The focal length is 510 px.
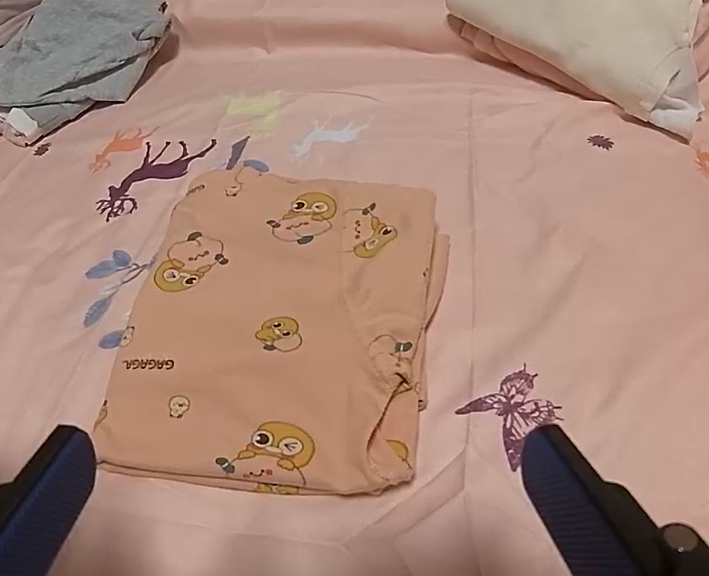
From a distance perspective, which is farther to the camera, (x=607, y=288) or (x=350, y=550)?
(x=607, y=288)

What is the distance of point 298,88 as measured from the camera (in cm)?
51.3

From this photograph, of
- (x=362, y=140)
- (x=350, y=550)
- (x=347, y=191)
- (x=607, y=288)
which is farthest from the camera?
(x=362, y=140)

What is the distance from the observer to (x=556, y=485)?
0.10m

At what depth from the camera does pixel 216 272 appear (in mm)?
313

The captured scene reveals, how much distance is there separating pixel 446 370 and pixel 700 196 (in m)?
0.29

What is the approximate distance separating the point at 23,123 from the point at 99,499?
494 millimetres

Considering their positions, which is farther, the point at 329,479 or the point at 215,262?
the point at 215,262

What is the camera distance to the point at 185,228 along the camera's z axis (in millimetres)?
343

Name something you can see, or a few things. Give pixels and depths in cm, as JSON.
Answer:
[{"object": "white cloth", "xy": [585, 0], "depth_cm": 41.7}, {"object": "grey garment", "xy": [71, 49], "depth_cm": 55.0}, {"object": "peach garment", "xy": [287, 331], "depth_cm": 27.6}]

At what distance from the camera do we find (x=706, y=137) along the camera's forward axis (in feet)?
1.36

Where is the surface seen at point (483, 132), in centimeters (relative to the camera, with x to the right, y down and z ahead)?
(11.9, -14.0, 43.5)

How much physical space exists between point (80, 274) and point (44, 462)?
31.7 centimetres

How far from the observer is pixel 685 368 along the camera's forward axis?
26.3cm

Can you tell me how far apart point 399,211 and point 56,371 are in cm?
25.5

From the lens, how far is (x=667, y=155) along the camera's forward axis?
0.40 metres

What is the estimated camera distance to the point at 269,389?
0.844ft

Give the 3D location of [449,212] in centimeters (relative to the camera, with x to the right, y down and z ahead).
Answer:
(7.1, -5.6, 36.9)
